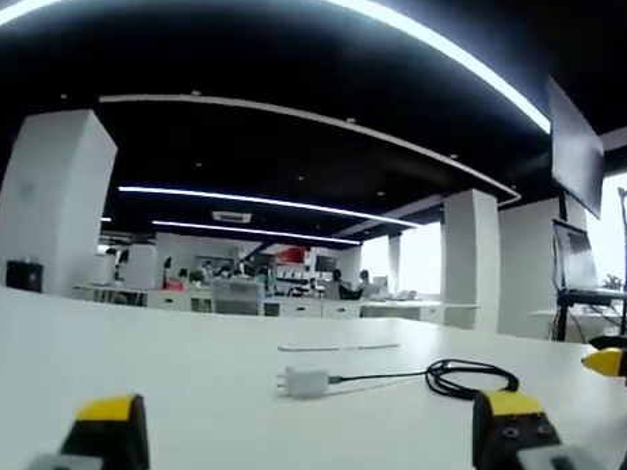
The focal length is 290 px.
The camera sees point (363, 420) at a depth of 0.24 metres.
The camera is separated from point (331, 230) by 6.15 metres.
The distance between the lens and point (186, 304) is 2.26 metres.
